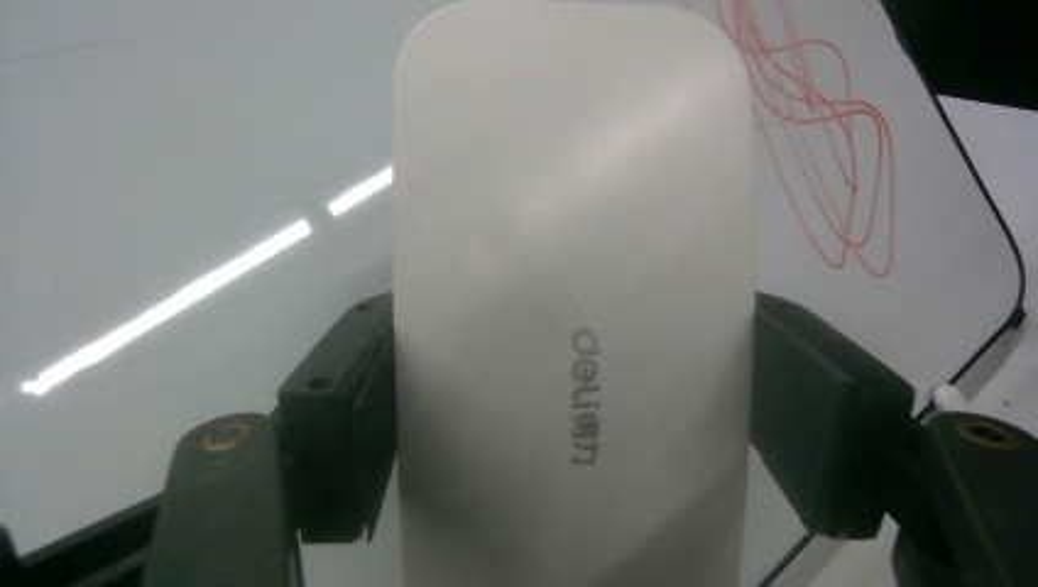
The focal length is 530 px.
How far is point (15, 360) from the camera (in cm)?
13.9
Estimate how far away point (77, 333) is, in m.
0.14
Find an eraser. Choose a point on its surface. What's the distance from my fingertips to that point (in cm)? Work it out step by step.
Where the fingertips would meet: at (564, 329), depth: about 11.4 cm
Eraser: at (576, 245), depth: about 8.5 cm
Forward = object depth - fingertip depth = 8.5 - 11.4 = -2.9 cm
Right of the fingertips: about 0.0 cm
Down from the fingertips: about -1.5 cm
Total distance = sqrt(forward^2 + right^2 + down^2) = sqrt((-2.9)^2 + 0.0^2 + (-1.5)^2) = 3.3 cm
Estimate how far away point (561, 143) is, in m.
0.09
